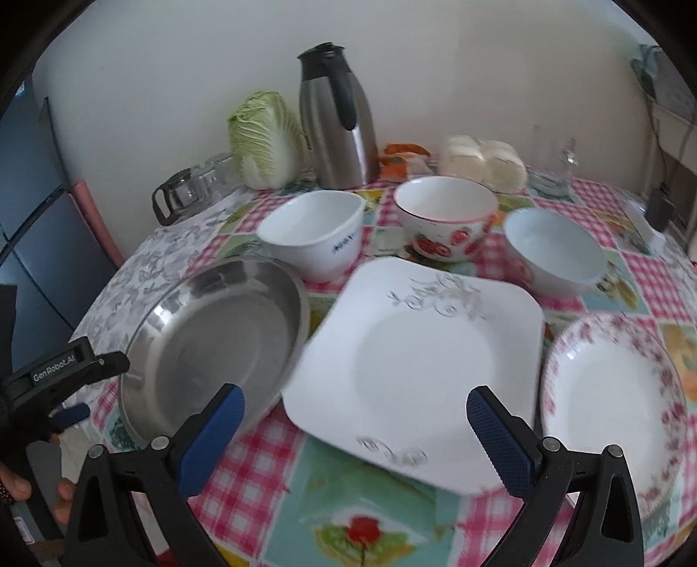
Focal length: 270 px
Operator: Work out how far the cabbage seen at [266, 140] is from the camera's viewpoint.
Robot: around 16.0 in
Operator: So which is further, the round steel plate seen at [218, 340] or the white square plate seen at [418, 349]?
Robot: the round steel plate
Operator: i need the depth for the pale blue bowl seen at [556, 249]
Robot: around 8.6 in
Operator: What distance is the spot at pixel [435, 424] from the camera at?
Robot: around 6.4 in
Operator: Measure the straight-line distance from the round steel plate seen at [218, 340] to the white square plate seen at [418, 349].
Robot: around 7.9 in
